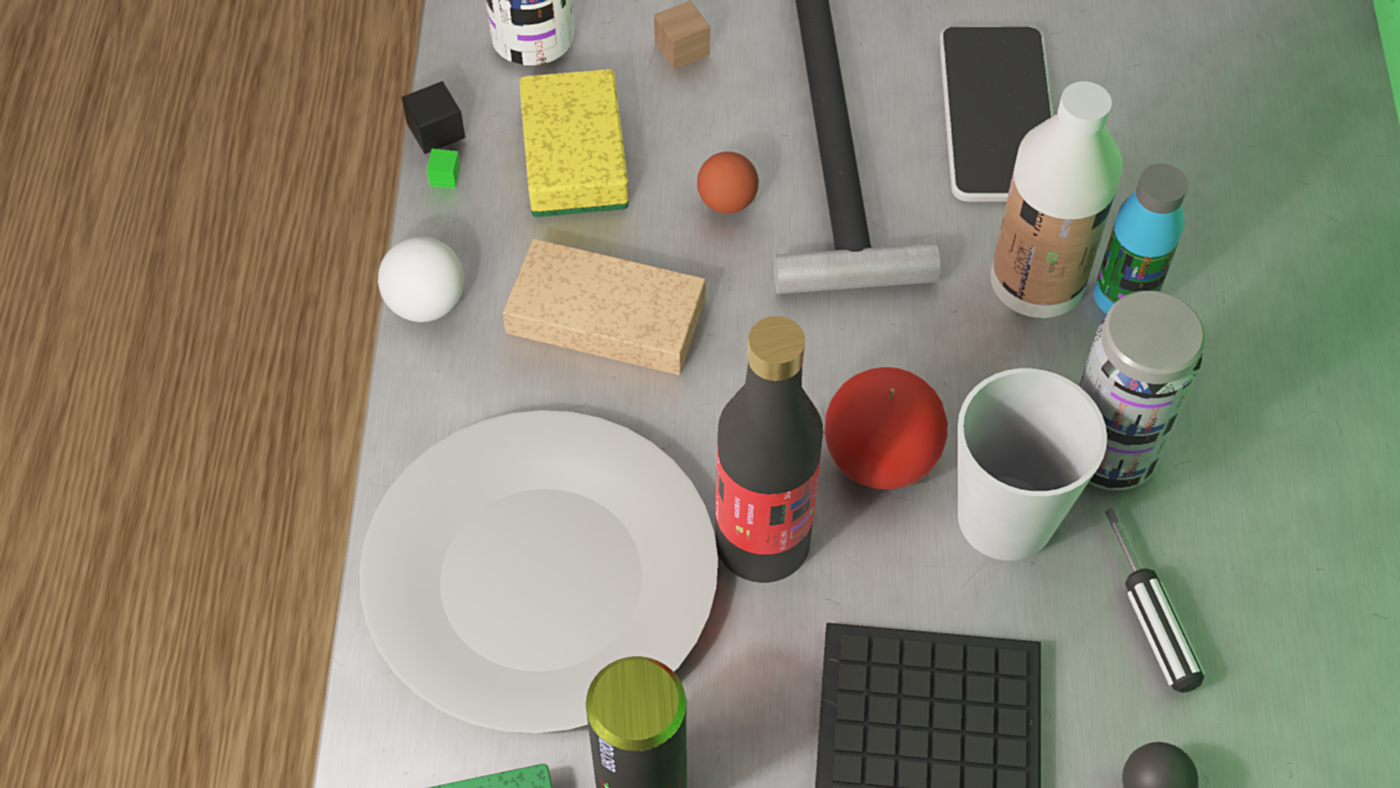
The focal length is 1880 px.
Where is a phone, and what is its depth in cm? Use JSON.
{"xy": [991, 103], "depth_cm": 136.0}
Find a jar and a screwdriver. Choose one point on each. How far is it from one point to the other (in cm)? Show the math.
Jar: pixel (1141, 381), depth ≈ 109.2 cm
Screwdriver: pixel (1159, 620), depth ≈ 113.4 cm
Difference in the image plane ≈ 14.6 cm
Depth difference = 113.4 - 109.2 = 4.2 cm
Straight-line distance = √(difference in the image plane² + depth difference²) = √(14.6² + 4.2²) = 15.2 cm
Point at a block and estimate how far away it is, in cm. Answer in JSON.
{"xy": [443, 168], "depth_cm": 131.4}
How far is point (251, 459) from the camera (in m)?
2.108
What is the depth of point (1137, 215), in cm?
119.1
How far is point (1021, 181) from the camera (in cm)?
118.0
